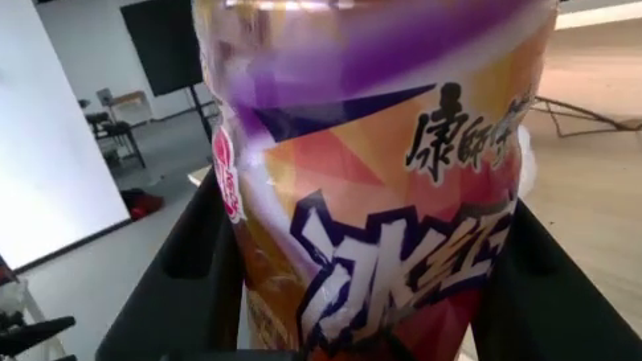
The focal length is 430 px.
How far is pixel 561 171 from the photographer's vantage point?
514 mm

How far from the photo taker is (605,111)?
0.64 meters

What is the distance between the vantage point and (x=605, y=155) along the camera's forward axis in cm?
52.4

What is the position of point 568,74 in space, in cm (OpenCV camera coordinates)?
(39.0, -16.7, 66.1)

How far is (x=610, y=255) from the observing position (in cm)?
36.5

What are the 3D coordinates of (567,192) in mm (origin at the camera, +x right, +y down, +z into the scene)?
(273, 13, 471)

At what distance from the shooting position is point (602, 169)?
0.49 m

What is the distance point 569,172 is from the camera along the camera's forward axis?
0.51m

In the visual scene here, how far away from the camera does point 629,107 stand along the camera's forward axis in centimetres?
60.9

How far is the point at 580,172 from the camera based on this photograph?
0.50 meters

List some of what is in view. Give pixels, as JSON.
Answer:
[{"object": "tea bottle", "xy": [377, 152]}]
